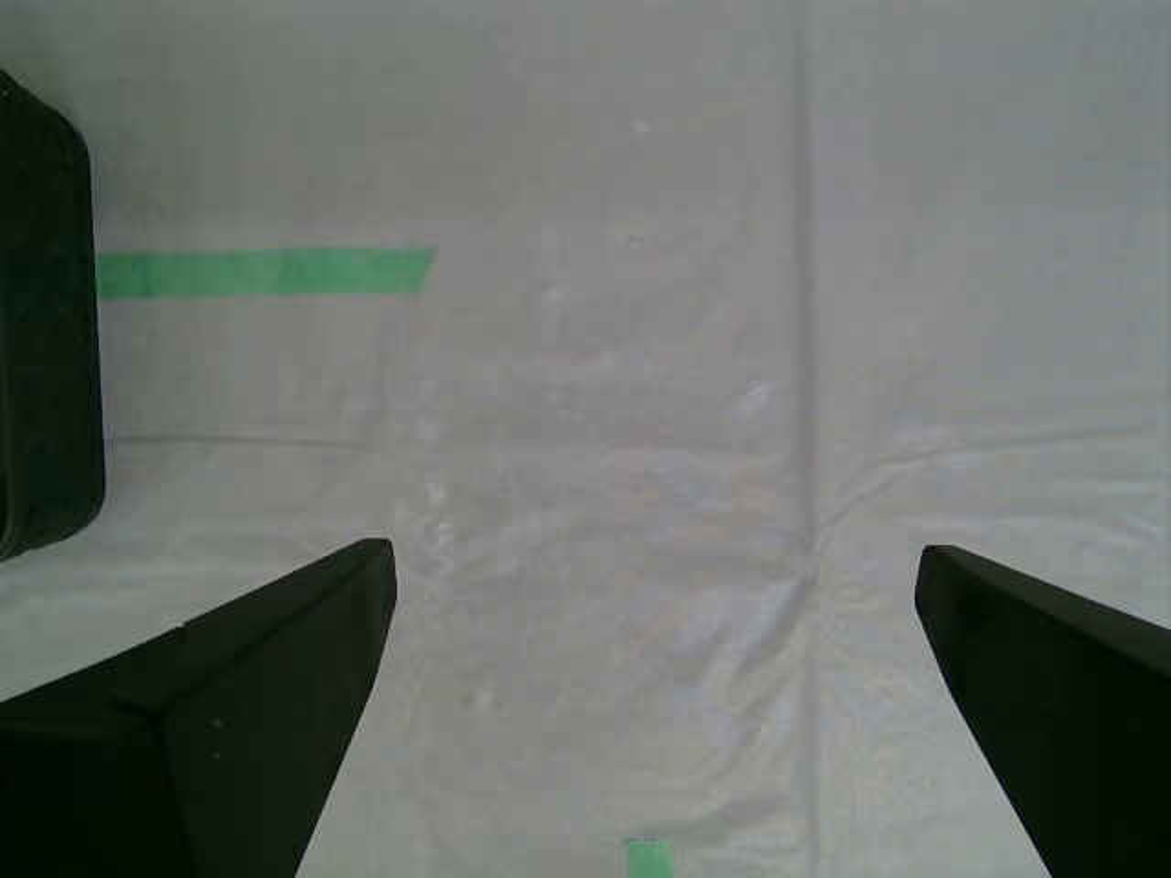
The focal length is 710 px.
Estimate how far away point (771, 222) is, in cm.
31.6
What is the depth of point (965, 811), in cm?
33.5
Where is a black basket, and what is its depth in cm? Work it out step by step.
Position in the image: (42, 331)
Edges: (53, 110), (53, 542)
Size in the image = 542 − 110 = 432 px
Real size ≈ 16.9 cm
Depth = focal length × real size / size in the image = 710 × 16.9 / 432 = 27.8 cm
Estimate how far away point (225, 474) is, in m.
0.302
